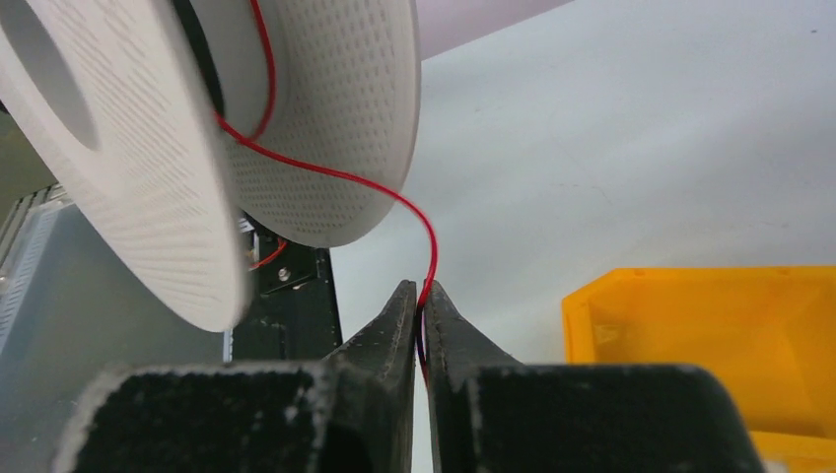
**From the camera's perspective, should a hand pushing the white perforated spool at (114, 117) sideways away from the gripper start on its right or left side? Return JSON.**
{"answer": "right"}

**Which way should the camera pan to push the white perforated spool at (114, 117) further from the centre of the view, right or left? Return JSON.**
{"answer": "right"}

